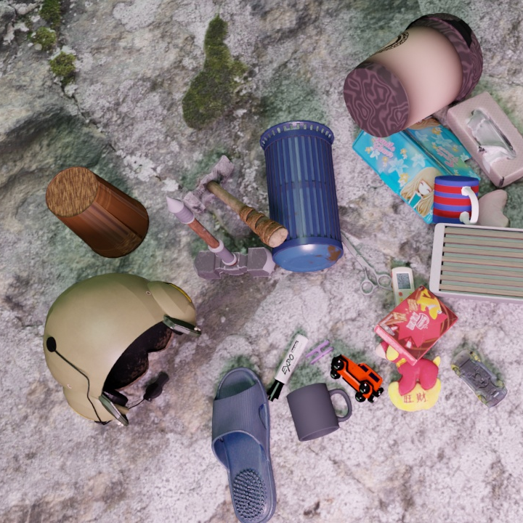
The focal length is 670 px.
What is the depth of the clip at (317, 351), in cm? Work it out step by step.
Opposite edges: (306, 357), (329, 341)
Real size across the view ≈ 5.0 cm
Size in the image = √((329 - 306)² + (357 - 341)²) = 28 px
Distance from the camera = focal length × real size / size in the image = 670 × 5.0 / 28 = 119.6 cm
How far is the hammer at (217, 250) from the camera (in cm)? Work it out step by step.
Opposite edges: (167, 206), (275, 266)
Real size across the view ≈ 20.6 cm
Size in the image = √((275 - 167)² + (266 - 206)²) = 124 px
Distance from the camera = focal length × real size / size in the image = 670 × 20.6 / 124 = 111.3 cm
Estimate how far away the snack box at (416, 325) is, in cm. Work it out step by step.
Opposite edges: (439, 299), (392, 347)
Real size across the view ≈ 11.3 cm
Size in the image = √((439 - 392)² + (347 - 299)²) = 67 px
Distance from the camera = focal length × real size / size in the image = 670 × 11.3 / 67 = 113.0 cm
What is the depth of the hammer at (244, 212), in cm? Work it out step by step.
Opposite edges: (203, 177), (273, 247)
Real size across the view ≈ 18.1 cm
Size in the image = √((273 - 203)² + (247 - 177)²) = 99 px
Distance from the camera = focal length × real size / size in the image = 670 × 18.1 / 99 = 122.5 cm
